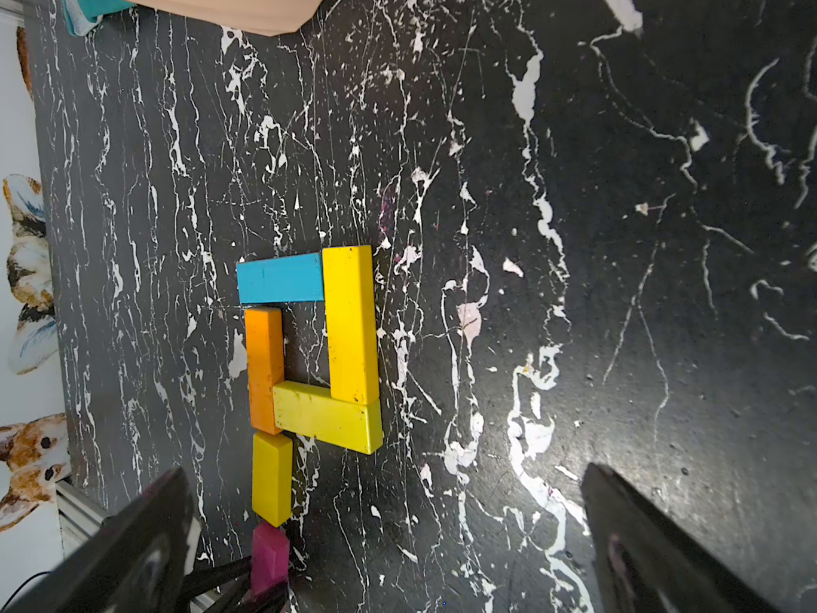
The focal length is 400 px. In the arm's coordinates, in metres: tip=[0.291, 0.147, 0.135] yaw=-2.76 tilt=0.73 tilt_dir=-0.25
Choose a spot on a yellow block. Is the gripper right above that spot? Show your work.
Yellow block: pixel (345, 424)
Going straight down, the gripper lands at: (541, 358)
Gap right in the image ≈ -0.116 m
Gap up in the image ≈ -0.057 m
Image right, in the arm's axes = (cos(yaw), sin(yaw)) = (cos(-2.76), sin(-2.76)) = (-0.928, -0.372)
Image up, in the arm's axes = (-sin(yaw), cos(yaw)) = (0.372, -0.928)
Move = gap right × image right + gap up × image up = -0.116 × (-0.928, -0.372) + (-0.057) × (0.372, -0.928) = (0.086, 0.096) m
Target = tip + move = (0.291, 0.147) + (0.086, 0.096) = (0.377, 0.243) m
Distance to move = √(0.086² + 0.096²) = 0.129 m
Lined up (within 0.02 m)? 0.129 ≥ 0.02, so no
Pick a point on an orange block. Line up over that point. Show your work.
Orange block: pixel (262, 317)
Going straight down, the gripper lands at: (541, 358)
Gap right in the image ≈ -0.196 m
Gap up in the image ≈ -0.002 m
Image right, in the arm's axes = (cos(yaw), sin(yaw)) = (cos(-2.76), sin(-2.76)) = (-0.928, -0.372)
Image up, in the arm's axes = (-sin(yaw), cos(yaw)) = (0.372, -0.928)
Move = gap right × image right + gap up × image up = -0.196 × (-0.928, -0.372) + (-0.002) × (0.372, -0.928) = (0.181, 0.075) m
Target = tip + move = (0.291, 0.147) + (0.181, 0.075) = (0.472, 0.222) m
Distance to move = √(0.181² + 0.075²) = 0.196 m
Lined up to begin with (within 0.02 m)? 0.196 ≥ 0.02, so no
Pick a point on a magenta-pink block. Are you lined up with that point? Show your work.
Magenta-pink block: pixel (270, 542)
Going straight down, the gripper lands at: (541, 358)
Gap right in the image ≈ -0.188 m
Gap up in the image ≈ -0.159 m
Image right, in the arm's axes = (cos(yaw), sin(yaw)) = (cos(-2.76), sin(-2.76)) = (-0.928, -0.372)
Image up, in the arm's axes = (-sin(yaw), cos(yaw)) = (0.372, -0.928)
Move = gap right × image right + gap up × image up = -0.188 × (-0.928, -0.372) + (-0.159) × (0.372, -0.928) = (0.115, 0.217) m
Target = tip + move = (0.291, 0.147) + (0.115, 0.217) = (0.406, 0.364) m
Distance to move = √(0.115² + 0.217²) = 0.246 m
Lined up (within 0.02 m)? 0.246 ≥ 0.02, so no
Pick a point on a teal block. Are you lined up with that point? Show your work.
Teal block: pixel (290, 277)
Going straight down, the gripper lands at: (541, 358)
Gap right in the image ≈ -0.164 m
Gap up in the image ≈ 0.027 m
Image right, in the arm's axes = (cos(yaw), sin(yaw)) = (cos(-2.76), sin(-2.76)) = (-0.928, -0.372)
Image up, in the arm's axes = (-sin(yaw), cos(yaw)) = (0.372, -0.928)
Move = gap right × image right + gap up × image up = -0.164 × (-0.928, -0.372) + 0.027 × (0.372, -0.928) = (0.162, 0.036) m
Target = tip + move = (0.291, 0.147) + (0.162, 0.036) = (0.453, 0.183) m
Distance to move = √(0.162² + 0.036²) = 0.166 m
Lined up (within 0.02 m)? 0.166 ≥ 0.02, so no
